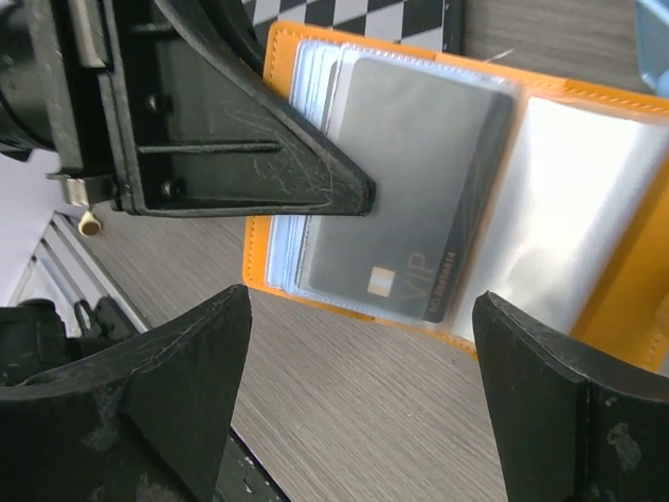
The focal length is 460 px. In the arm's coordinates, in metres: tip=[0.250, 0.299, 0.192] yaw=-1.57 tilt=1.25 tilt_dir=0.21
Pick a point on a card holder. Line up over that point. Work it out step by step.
Card holder: at (662, 257)
Spot straight below the gripper: (399, 313)
Gap right in the picture: about 0.086 m
Gap up in the picture: about 0.012 m
Picture right, in the arm's axes = (cos(yaw), sin(yaw)) = (cos(-1.57), sin(-1.57)) = (0.001, -1.000)
Picture up, in the arm's axes = (-sin(yaw), cos(yaw)) = (1.000, 0.001)
Move = gap right * picture right + gap up * picture up = 0.086 * (0.001, -1.000) + 0.012 * (1.000, 0.001) = (0.012, -0.086) m
New position = tip + move = (0.250, 0.299) + (0.012, -0.086) = (0.262, 0.213) m
Length of the move = sqrt(0.012^2 + (-0.086)^2) = 0.087 m
Lined up to begin with (within 0.02 m)? 0.087 >= 0.02, so no
